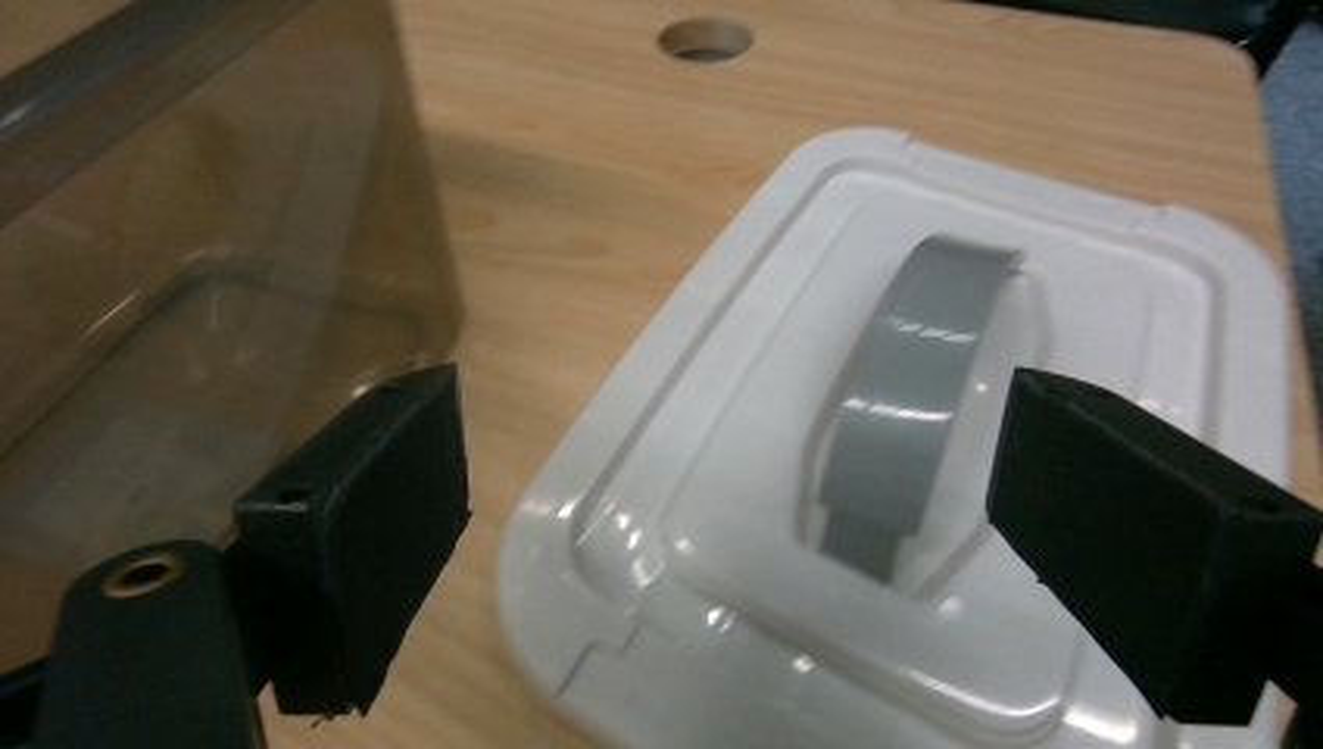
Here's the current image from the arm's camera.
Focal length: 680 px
**Give me the width of the grey handle seen at (918, 388), please.**
0.026 meters

**Looking at this photo, what's the depth of the grey handle seen at (918, 388)?**
0.157 meters

**Based on this photo, what's the distance between the grey handle seen at (918, 388) and the lid seen at (750, 516)?**
0.057 meters

**What depth does the camera see the lid seen at (750, 516) at?**
0.184 meters

